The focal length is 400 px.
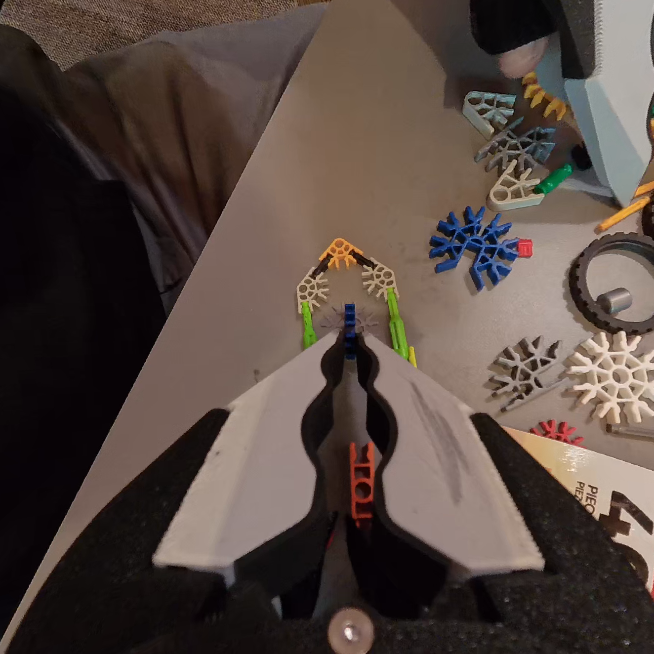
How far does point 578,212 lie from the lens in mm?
181

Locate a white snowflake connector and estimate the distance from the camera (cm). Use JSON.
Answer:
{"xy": [616, 377], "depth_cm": 15.5}

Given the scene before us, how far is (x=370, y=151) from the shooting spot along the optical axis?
206 millimetres

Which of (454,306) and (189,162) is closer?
(454,306)

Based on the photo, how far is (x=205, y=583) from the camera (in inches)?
2.26

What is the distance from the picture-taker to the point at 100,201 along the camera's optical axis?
27.7cm

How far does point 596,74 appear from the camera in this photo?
5.51 inches

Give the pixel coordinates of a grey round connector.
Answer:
[365,321]

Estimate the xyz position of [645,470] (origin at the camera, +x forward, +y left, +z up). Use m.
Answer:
(0.130, -0.116, -0.052)

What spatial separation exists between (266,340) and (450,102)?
148 mm

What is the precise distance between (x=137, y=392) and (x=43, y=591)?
127 mm

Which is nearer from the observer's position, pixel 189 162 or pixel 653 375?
pixel 653 375

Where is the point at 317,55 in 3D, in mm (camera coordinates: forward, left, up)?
(228, 3, 137)

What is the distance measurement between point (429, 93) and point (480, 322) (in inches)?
4.76

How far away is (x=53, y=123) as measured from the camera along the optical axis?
341 millimetres

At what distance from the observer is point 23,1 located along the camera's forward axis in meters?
1.379

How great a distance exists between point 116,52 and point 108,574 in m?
0.435

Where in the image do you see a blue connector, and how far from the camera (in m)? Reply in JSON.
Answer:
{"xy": [475, 243], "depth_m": 0.176}

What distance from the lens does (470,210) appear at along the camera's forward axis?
0.181m
